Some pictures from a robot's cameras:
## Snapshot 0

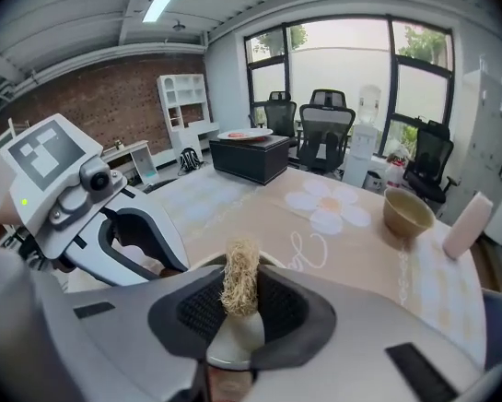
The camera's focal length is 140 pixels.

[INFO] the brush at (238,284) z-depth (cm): 9
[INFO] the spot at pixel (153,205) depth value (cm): 13
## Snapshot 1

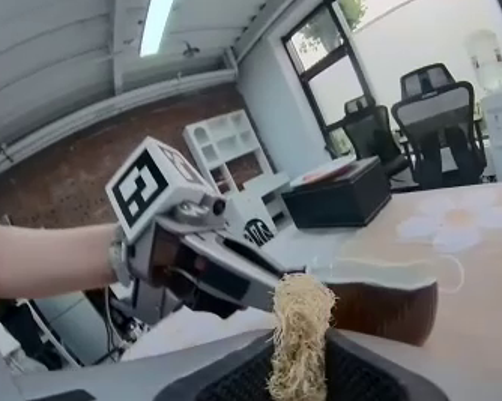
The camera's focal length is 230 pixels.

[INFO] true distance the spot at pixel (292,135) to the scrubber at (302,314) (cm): 340
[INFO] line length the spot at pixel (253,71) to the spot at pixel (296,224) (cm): 350
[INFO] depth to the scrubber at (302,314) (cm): 9
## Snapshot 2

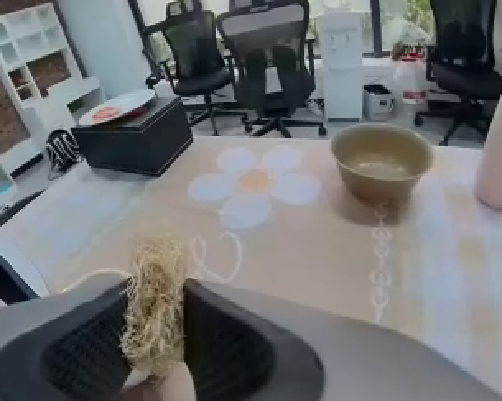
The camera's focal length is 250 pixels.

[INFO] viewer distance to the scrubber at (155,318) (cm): 9
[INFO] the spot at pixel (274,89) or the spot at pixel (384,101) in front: spot at pixel (274,89)
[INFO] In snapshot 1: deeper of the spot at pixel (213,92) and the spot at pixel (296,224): spot at pixel (213,92)
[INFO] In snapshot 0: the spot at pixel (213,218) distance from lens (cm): 25
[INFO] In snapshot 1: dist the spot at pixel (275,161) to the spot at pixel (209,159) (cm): 113
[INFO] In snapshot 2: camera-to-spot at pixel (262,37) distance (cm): 126
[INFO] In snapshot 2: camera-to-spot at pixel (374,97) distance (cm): 187
